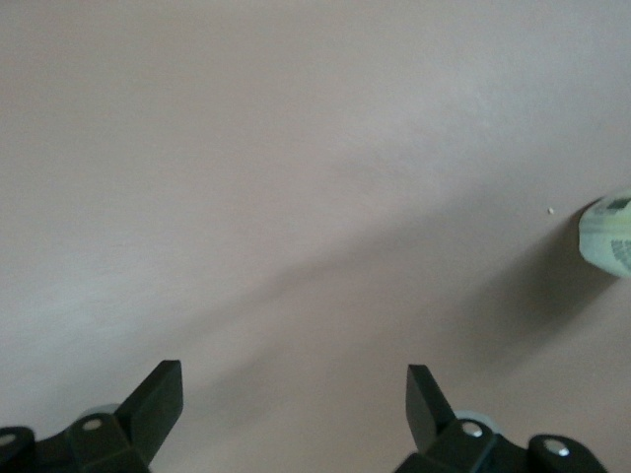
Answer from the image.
<question>Has pixel (163,327) got more than 0.73 m of space between it and the camera? (yes/no)</question>
<answer>No.</answer>
<question>Give me the direct distance from pixel (43,114) to pixel (602,72).</question>
<answer>0.467 m.</answer>
<question>Give me the direct distance from pixel (163,327) to pixel (590,157).</question>
<answer>0.394 m.</answer>
<question>Give me the depth of pixel (341,205).</question>
<answer>0.315 m.</answer>
<question>From where this photo was taken, how far away is pixel (43,114)?</question>
<answer>0.291 m.</answer>
<question>Taking depth into account, what's the distance between pixel (321,92) and pixel (201,47)?</question>
<answer>0.101 m.</answer>
<question>At what distance from the camera does pixel (201,47) appear?</question>
<answer>0.301 m.</answer>
<question>What's the camera's distance to pixel (321,92)?</question>
<answer>0.311 m.</answer>
